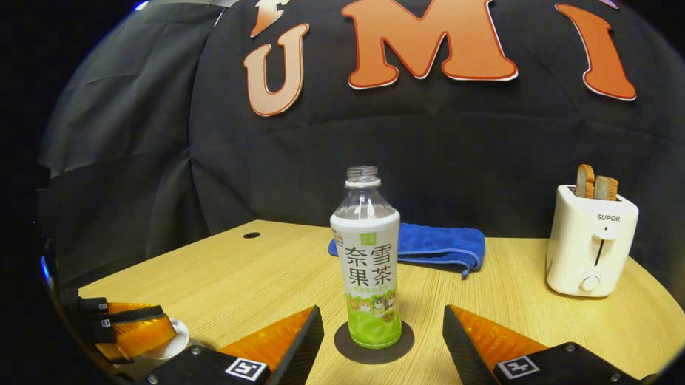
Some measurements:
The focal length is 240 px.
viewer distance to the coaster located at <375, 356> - 182 mm.
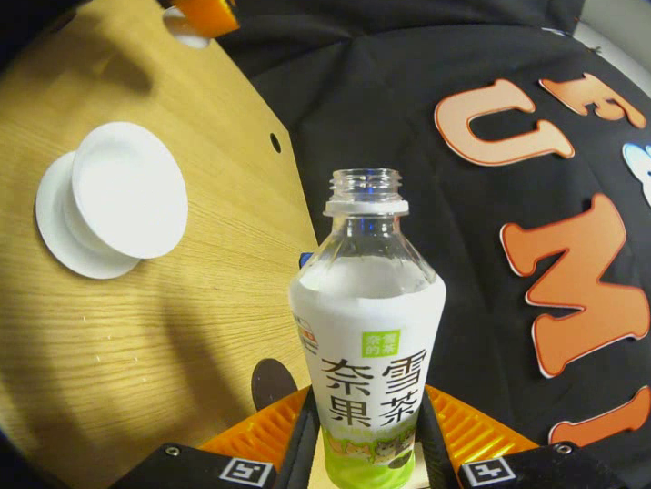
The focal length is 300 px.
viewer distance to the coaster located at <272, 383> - 261 mm.
